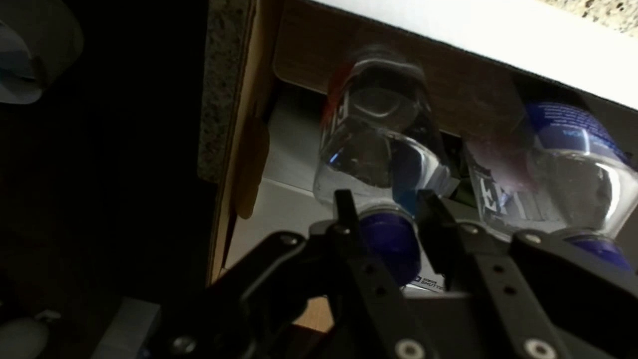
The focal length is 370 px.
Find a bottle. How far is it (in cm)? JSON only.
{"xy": [382, 155], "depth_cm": 18.8}
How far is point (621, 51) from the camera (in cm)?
31.2
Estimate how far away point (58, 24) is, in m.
1.381
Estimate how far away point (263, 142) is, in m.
0.263
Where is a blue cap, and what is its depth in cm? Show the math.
Position in the image: (389, 235)
Endpoints: (373, 213), (418, 272)
Size in pixels = sqrt((418 - 373)^2 + (272 - 213)^2) = 74 px
Actual size: about 3.1 cm
Depth = focal length * actual size / size in pixels = 370 * 3.1 / 74 = 15.5 cm
